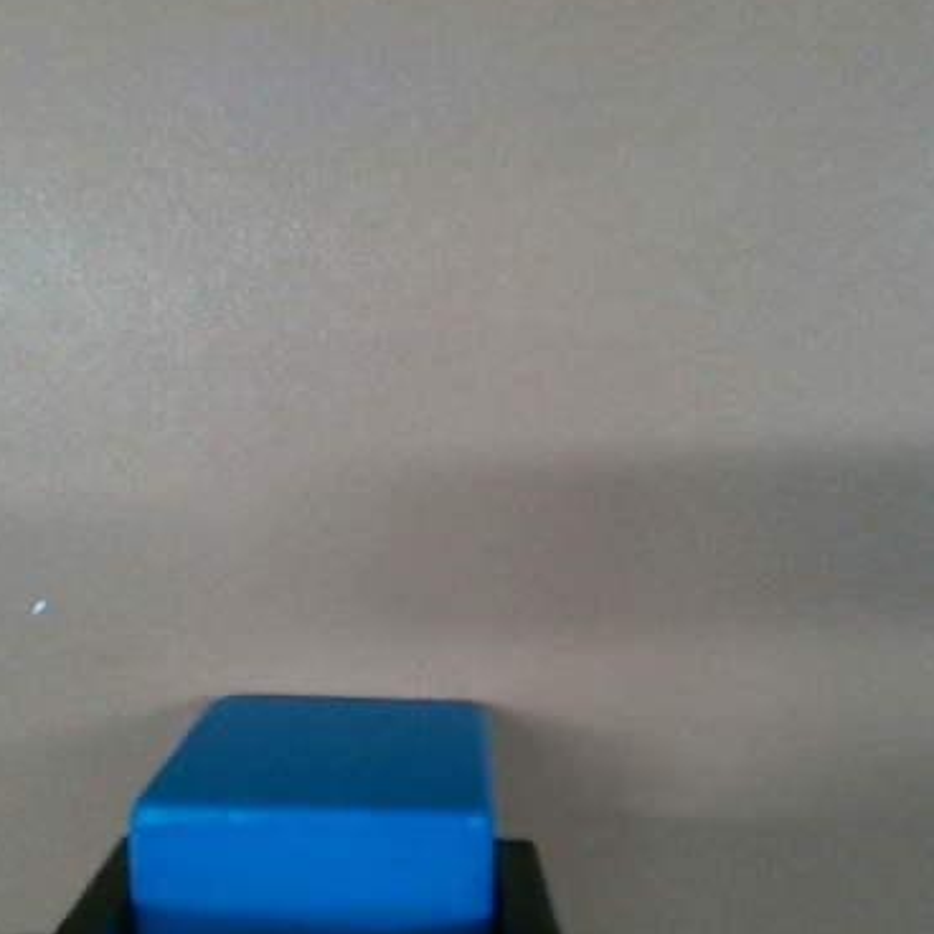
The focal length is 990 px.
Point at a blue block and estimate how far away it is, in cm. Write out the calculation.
Pixel: (315, 831)
Edge pixels: (135, 918), (491, 918)
Size in the image = 491 - 135 = 356 px
Actual size ~ 4.8 cm
Distance = focal length * actual size / size in the image = 990 * 4.8 / 356 = 13.3 cm
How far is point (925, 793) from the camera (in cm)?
16.8
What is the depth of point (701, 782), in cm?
17.1
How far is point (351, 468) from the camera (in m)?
0.17
